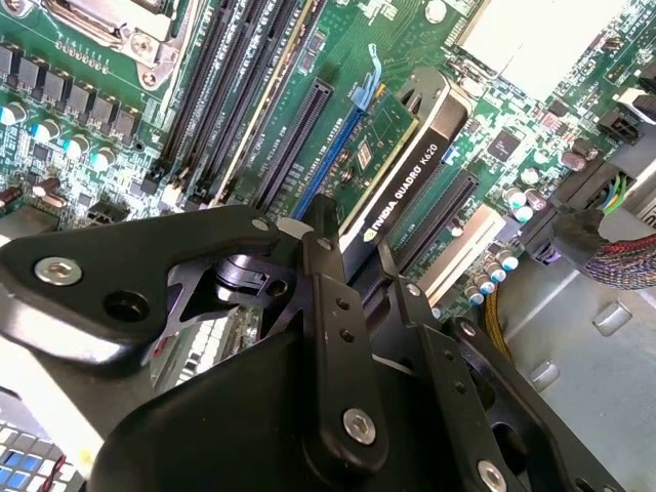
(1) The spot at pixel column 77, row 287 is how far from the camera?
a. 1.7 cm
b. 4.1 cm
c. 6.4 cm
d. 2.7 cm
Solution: c.
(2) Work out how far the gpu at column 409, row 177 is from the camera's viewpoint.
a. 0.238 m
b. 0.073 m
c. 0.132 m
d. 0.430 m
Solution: c.
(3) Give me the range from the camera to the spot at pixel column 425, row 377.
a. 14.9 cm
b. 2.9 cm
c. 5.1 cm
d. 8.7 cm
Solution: d.
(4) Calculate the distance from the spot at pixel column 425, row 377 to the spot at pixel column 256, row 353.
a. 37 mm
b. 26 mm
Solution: a.
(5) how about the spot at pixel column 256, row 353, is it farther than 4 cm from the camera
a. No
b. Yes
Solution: b.
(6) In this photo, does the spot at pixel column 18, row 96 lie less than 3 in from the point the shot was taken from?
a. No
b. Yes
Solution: a.
